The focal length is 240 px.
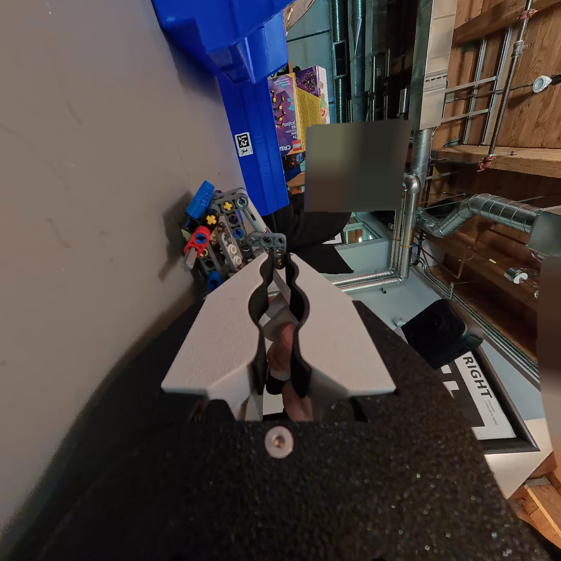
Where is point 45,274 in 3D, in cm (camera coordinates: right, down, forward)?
(-5.9, -0.1, 5.9)

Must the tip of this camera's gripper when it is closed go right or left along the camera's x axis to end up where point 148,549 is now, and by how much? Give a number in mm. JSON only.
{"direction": "left", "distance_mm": 21}

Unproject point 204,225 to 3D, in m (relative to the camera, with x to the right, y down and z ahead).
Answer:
(-0.041, -0.029, 0.126)

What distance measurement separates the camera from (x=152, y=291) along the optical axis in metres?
0.100

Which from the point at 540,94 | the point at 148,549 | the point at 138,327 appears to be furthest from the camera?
the point at 540,94

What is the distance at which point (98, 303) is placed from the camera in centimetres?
7.3

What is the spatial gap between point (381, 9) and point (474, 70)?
2.297m

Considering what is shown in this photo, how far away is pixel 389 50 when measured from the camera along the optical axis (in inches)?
163.86

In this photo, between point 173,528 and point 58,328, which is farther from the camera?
point 58,328

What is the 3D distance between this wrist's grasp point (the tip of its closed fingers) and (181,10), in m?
0.177

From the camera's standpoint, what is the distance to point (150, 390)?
64 mm

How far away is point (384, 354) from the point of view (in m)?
0.074

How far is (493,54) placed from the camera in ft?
8.974

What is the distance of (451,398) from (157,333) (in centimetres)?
10.4

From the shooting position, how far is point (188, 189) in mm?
158

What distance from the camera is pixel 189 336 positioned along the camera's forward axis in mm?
80

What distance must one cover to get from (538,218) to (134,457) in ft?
8.737

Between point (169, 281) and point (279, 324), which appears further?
point (279, 324)

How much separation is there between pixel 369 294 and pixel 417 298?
707 mm

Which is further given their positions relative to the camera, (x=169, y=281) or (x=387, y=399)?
(x=169, y=281)

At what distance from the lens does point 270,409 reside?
2.210 metres

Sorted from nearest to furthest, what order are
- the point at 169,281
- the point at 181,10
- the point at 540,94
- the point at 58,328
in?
the point at 58,328 < the point at 169,281 < the point at 181,10 < the point at 540,94

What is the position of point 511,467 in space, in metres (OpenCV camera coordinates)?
(2.495, 2.018, 2.542)

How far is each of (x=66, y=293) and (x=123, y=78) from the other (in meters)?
0.106

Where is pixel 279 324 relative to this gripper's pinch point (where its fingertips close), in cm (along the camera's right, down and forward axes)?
(-0.1, 4.9, 3.2)

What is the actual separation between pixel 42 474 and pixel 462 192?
470.7cm

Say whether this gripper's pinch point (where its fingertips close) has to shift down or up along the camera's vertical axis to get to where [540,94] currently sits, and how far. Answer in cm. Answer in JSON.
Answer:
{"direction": "up", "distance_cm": 184.4}
